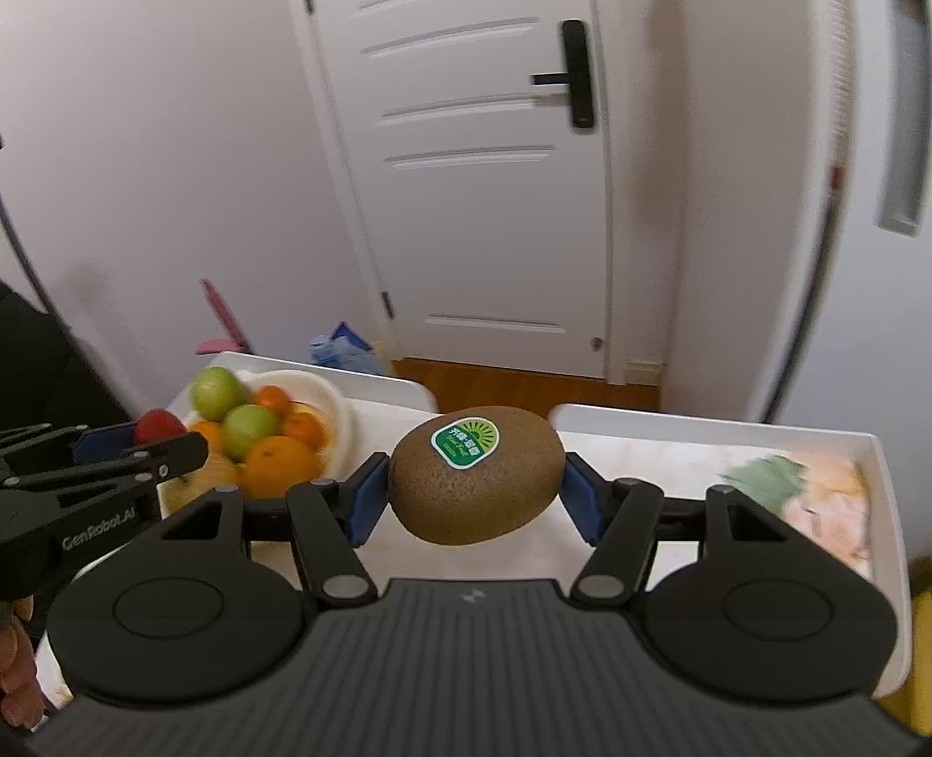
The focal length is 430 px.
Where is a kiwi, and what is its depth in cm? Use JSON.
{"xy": [473, 474], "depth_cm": 11.6}
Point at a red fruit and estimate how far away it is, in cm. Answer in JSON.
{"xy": [156, 424], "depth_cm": 16.9}
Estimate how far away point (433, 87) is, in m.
0.965
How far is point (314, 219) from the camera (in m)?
1.187
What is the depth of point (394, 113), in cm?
104.5
